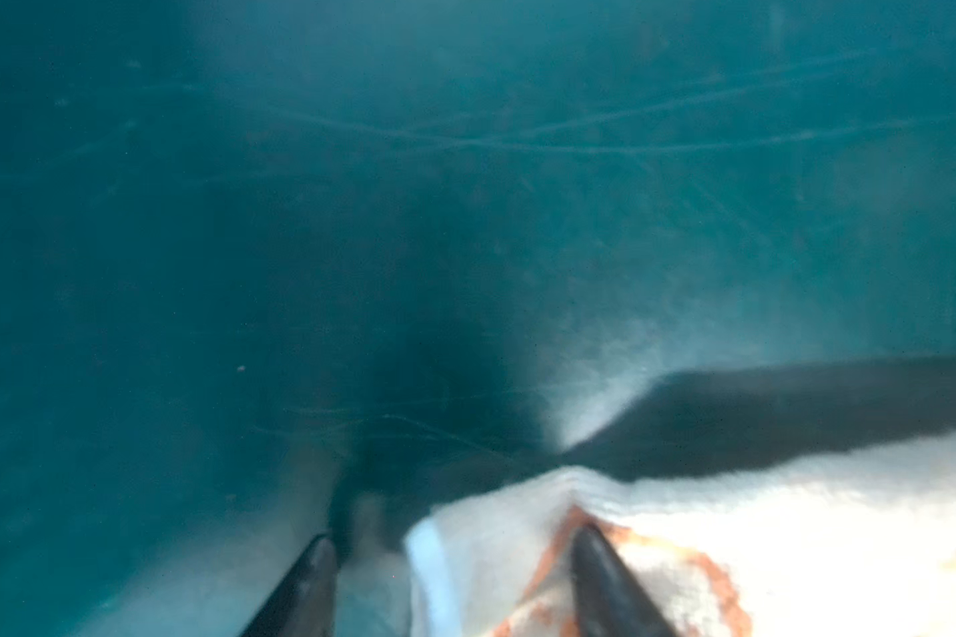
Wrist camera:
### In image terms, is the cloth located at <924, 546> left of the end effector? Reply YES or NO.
NO

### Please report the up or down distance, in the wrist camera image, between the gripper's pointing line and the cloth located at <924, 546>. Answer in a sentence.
The gripper-frame vertical offset from the gripper line to the cloth located at <924, 546> comes out to 0.7 cm up.

